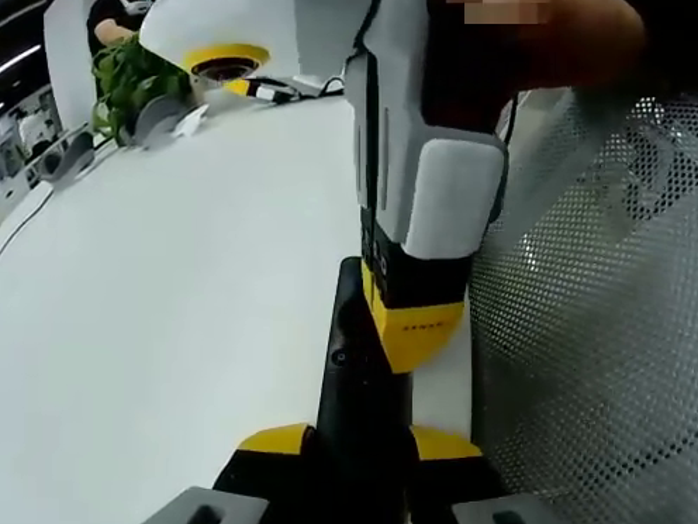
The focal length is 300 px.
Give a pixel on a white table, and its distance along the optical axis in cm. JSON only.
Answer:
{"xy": [149, 327], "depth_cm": 15.8}

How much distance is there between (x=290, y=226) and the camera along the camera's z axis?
221 millimetres

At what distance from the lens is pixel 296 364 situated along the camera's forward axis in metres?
0.141

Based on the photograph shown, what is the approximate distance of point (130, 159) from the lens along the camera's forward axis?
39.9cm

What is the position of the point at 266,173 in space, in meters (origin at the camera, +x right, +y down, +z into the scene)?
(-0.084, -0.090, 0.286)

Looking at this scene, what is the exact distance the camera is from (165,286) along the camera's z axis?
0.182 m

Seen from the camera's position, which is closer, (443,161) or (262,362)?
(443,161)

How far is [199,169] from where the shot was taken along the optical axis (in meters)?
0.313

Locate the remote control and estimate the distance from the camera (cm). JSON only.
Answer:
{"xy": [356, 410], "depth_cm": 10.6}

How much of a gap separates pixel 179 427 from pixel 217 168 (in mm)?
279

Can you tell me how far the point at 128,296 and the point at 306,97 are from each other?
48.0 cm

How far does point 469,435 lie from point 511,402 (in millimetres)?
25

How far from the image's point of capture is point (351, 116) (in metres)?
0.409

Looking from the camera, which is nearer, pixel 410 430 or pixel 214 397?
pixel 410 430

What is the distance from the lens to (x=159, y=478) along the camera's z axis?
0.306 feet

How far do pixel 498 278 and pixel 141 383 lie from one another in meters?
0.215

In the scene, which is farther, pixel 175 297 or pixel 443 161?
pixel 175 297

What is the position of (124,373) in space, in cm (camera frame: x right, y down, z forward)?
(-13.8, 6.5, 13.3)

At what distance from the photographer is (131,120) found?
416 mm
